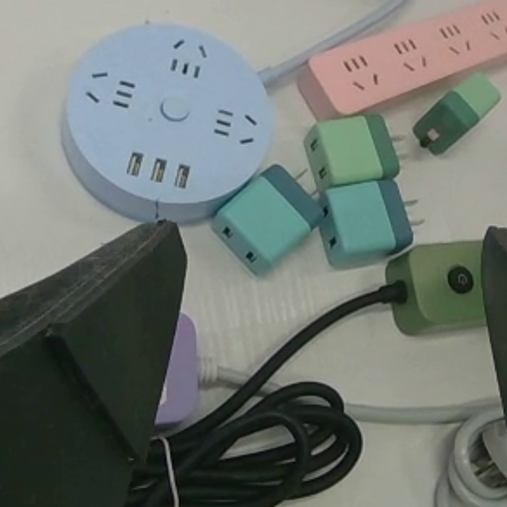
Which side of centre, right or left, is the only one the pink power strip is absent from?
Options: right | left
left
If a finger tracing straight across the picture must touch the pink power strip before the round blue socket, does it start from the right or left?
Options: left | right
right
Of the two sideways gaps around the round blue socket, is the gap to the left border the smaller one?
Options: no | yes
yes
